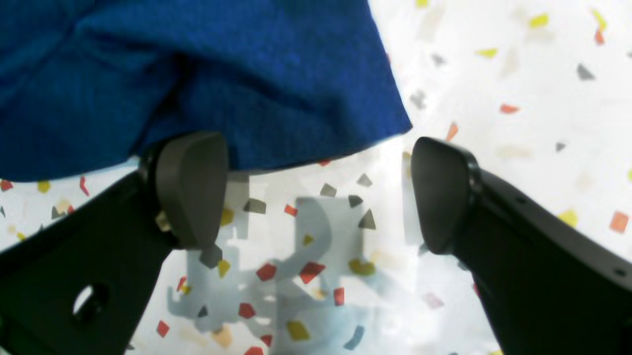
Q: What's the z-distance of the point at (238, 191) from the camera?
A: Somewhere near 5.7 inches.
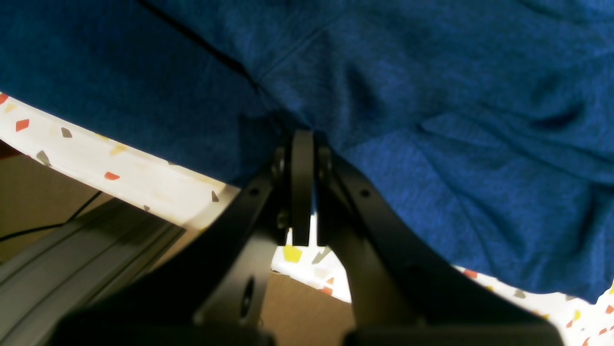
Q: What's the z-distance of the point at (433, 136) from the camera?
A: Somewhere near 5.8 inches.
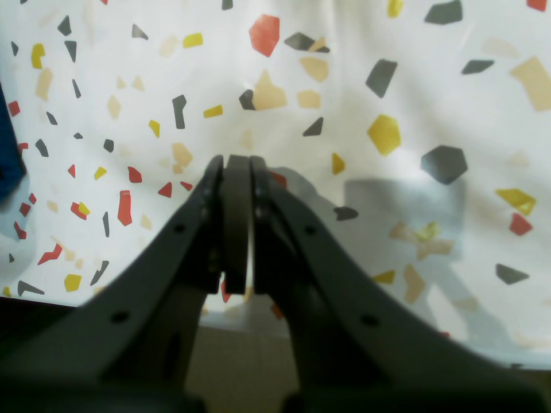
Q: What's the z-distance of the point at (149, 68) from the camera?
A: Somewhere near 5.5 inches.
